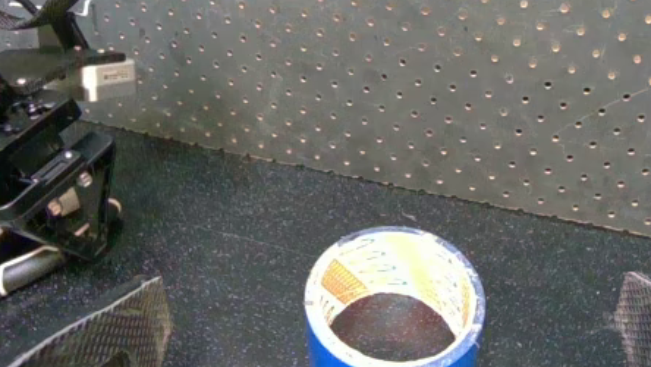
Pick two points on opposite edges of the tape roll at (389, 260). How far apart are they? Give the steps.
Real size ~ 8.6 cm
Edge pixels: (305, 311), (484, 311)
Size in the image = 484 - 305 = 179 px
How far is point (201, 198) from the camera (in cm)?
36.6
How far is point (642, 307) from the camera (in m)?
0.09
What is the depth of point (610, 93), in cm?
31.8
